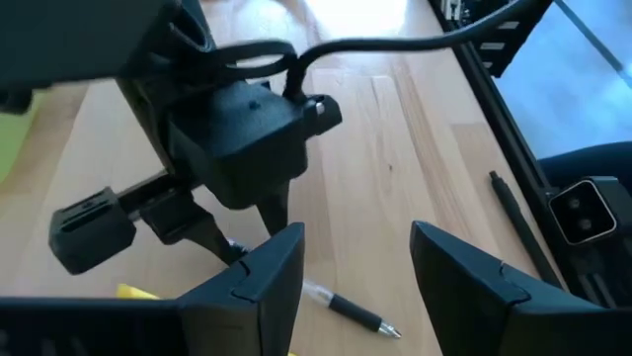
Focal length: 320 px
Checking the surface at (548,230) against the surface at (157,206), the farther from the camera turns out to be the surface at (548,230).
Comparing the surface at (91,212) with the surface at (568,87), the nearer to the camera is the surface at (91,212).
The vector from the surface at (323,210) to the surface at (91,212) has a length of 16.7 cm.
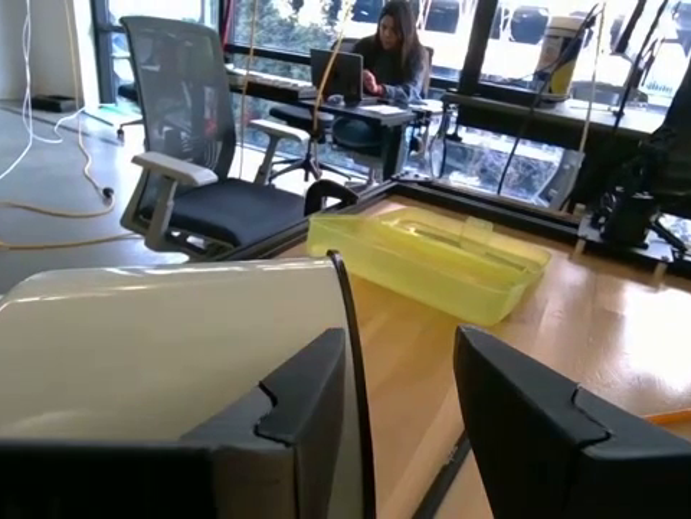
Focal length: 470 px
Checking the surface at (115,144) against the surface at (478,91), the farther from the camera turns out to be the surface at (115,144).
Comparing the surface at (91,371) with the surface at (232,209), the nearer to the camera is the surface at (91,371).
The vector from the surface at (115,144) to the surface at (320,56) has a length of 242.5 cm.
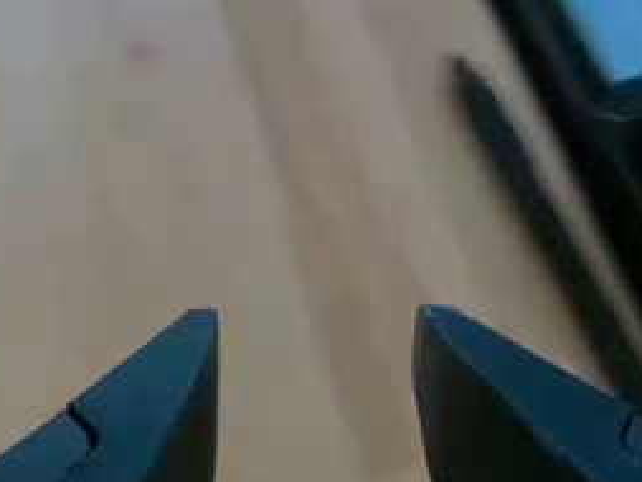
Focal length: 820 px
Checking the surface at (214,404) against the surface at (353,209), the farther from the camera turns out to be the surface at (353,209).
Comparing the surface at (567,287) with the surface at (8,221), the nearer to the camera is the surface at (8,221).
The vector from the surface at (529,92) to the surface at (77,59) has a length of 14.3 cm.
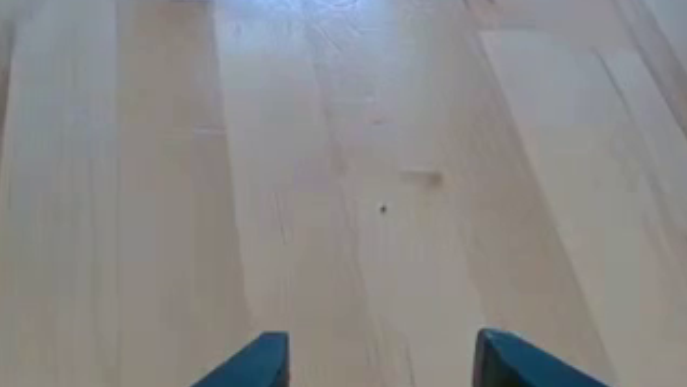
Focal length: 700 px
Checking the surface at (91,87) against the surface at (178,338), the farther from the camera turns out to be the surface at (91,87).
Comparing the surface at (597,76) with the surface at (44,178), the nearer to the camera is the surface at (44,178).
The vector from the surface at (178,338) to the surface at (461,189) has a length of 14.4 cm.
